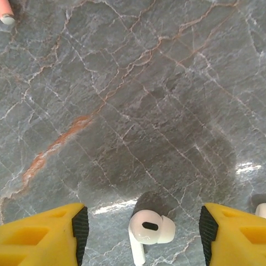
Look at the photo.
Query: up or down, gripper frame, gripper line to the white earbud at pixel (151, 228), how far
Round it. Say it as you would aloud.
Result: Down: one centimetre.
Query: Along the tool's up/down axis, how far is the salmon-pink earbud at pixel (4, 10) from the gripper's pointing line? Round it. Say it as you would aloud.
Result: Up: eight centimetres.
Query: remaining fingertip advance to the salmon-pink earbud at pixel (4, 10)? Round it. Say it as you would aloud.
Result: Four centimetres.
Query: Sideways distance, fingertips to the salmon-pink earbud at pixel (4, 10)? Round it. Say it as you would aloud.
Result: Left: six centimetres.
